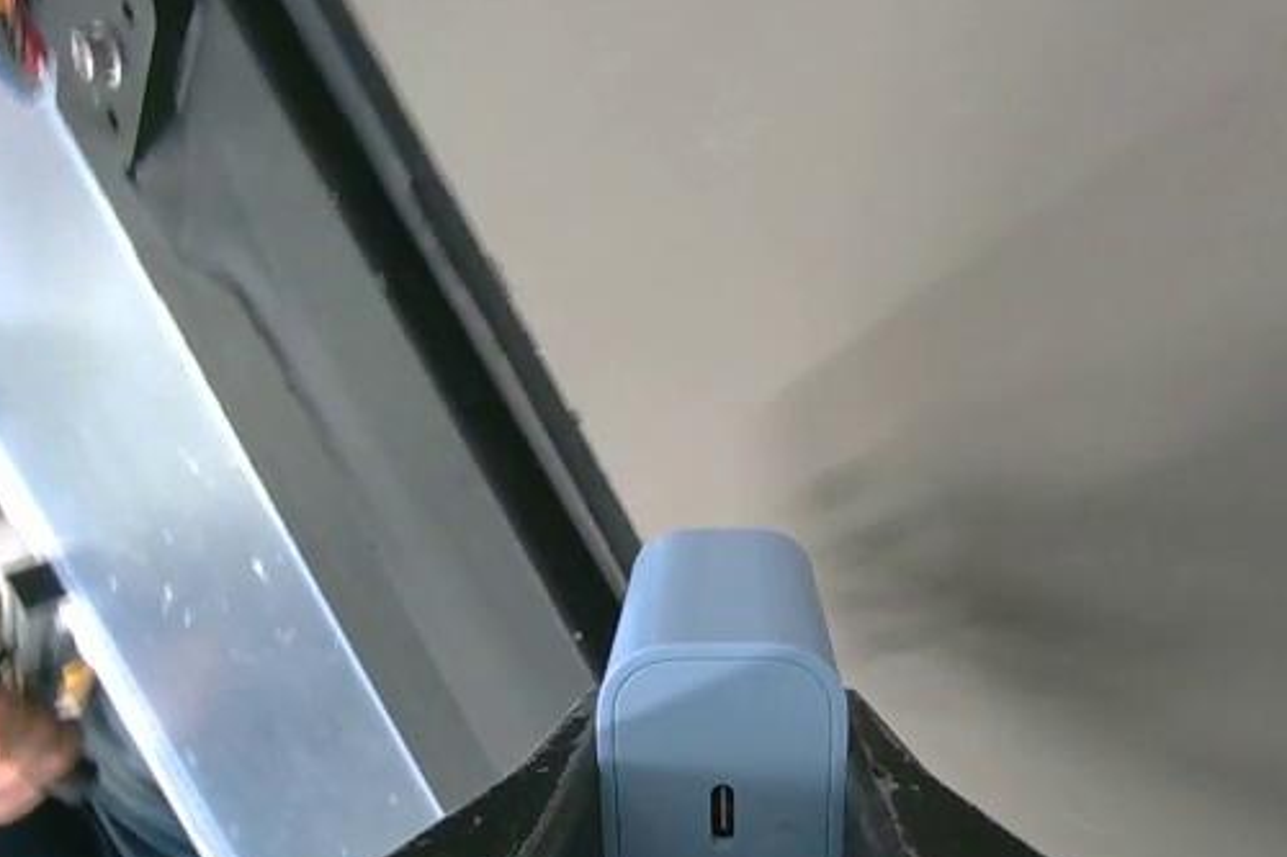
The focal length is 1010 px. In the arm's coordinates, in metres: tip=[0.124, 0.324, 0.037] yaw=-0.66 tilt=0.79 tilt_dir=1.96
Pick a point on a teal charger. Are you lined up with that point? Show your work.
Teal charger: pixel (722, 727)
Going straight down, the gripper lands at: (850, 629)
Gap right in the image ≈ 0.021 m, after correcting for the viewing angle (in raw pixels, the point is left of the landing spot)
Gap up in the image ≈ 0.023 m, after correcting for the viewing angle (in raw pixels, the point is below the landing spot)
Image right, in the arm's axes = (cos(yaw), sin(yaw)) = (cos(-0.66), sin(-0.66)) = (0.790, -0.613)
Image up, in the arm's axes = (-sin(yaw), cos(yaw)) = (0.613, 0.790)
Move = gap right × image right + gap up × image up = 0.021 × (0.790, -0.613) + 0.023 × (0.613, 0.790) = (0.031, 0.005) m
Target = tip + move = (0.124, 0.324) + (0.031, 0.005) = (0.155, 0.329) m
Distance to move = √(0.031² + 0.005²) = 0.031 m
Lined up (within 0.02 m)? 0.031 ≥ 0.02, so no
